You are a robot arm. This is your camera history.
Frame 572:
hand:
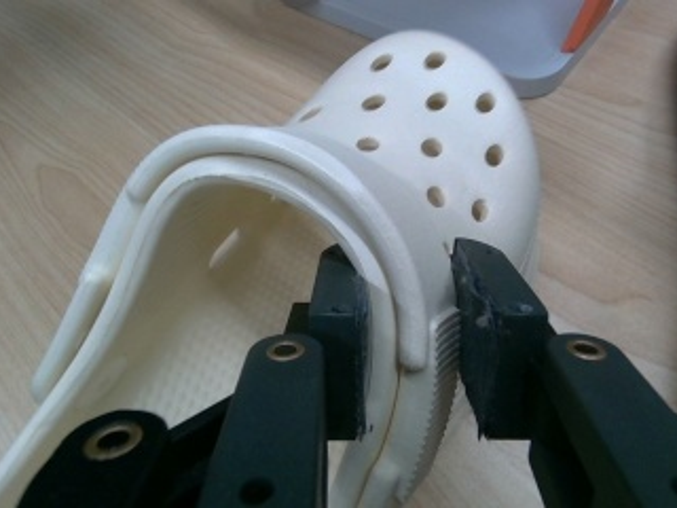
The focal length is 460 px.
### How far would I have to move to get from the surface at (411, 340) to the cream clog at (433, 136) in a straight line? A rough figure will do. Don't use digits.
seven centimetres

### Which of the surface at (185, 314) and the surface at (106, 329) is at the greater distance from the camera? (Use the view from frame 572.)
the surface at (185, 314)

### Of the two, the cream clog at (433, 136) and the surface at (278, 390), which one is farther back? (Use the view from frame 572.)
the cream clog at (433, 136)

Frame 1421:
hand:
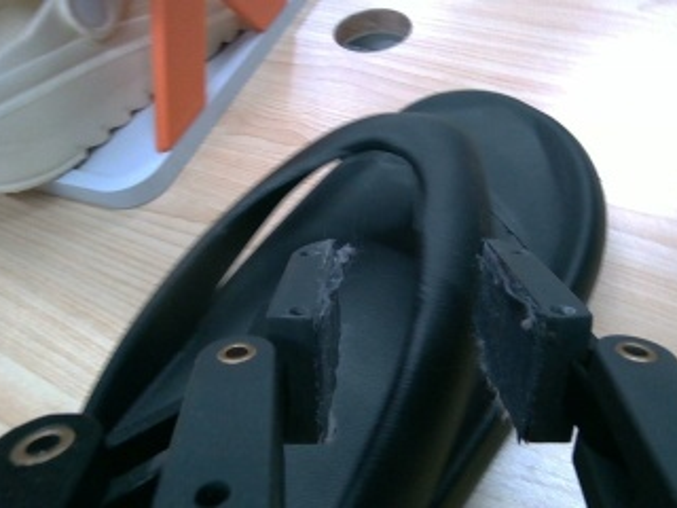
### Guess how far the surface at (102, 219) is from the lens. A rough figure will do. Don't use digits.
twenty-three centimetres

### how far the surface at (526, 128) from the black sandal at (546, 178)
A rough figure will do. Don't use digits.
three centimetres

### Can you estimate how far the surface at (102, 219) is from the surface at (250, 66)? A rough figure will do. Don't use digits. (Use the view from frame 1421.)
twelve centimetres

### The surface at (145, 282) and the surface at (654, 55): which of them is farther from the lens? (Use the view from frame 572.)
the surface at (654, 55)

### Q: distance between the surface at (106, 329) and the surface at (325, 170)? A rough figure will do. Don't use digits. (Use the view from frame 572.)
seven centimetres

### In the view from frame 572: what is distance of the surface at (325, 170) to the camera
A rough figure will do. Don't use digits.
nine centimetres

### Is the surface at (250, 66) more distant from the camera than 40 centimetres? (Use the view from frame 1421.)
no

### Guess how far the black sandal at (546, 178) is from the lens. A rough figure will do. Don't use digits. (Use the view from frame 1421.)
nineteen centimetres

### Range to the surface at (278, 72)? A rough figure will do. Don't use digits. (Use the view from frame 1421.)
twenty-eight centimetres

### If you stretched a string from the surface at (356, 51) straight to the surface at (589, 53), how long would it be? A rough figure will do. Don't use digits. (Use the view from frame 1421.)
thirteen centimetres

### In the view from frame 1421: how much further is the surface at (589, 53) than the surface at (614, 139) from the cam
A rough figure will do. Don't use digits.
four centimetres

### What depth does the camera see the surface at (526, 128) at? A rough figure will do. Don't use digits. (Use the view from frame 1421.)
twenty centimetres

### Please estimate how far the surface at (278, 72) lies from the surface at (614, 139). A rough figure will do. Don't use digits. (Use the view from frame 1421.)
nineteen centimetres

